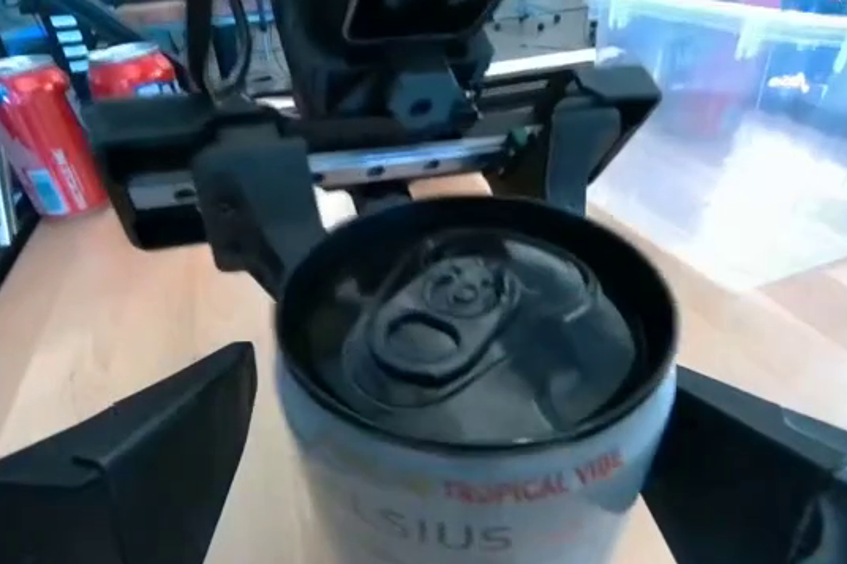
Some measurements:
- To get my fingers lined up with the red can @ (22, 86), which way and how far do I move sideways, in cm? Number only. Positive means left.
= +28.6
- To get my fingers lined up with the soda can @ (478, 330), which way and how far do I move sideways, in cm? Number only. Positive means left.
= -0.4
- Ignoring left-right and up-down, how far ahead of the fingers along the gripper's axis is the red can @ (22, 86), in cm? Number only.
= 31.5
